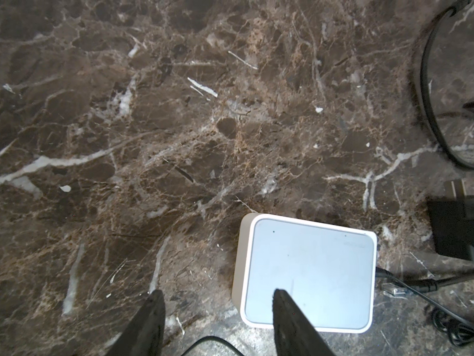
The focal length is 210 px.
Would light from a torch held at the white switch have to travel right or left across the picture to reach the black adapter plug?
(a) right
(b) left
(a) right

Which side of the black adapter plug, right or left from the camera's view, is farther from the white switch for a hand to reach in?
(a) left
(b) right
(b) right

